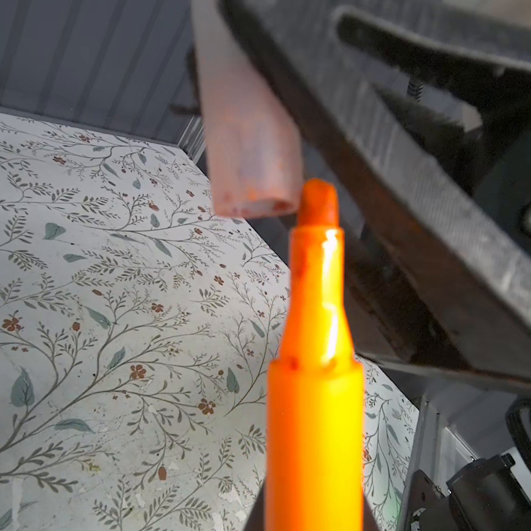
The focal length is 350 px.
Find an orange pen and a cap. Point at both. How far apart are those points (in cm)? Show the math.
Orange pen: at (313, 408), depth ≈ 5.2 cm
Cap: at (247, 151), depth ≈ 5.3 cm
Difference in the image plane ≈ 3.7 cm
Depth difference = 5.3 - 5.2 = 0.1 cm
Straight-line distance = √(difference in the image plane² + depth difference²) = √(3.7² + 0.1²) = 3.7 cm
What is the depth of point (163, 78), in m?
0.658
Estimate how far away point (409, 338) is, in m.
0.087
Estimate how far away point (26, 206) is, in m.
0.386
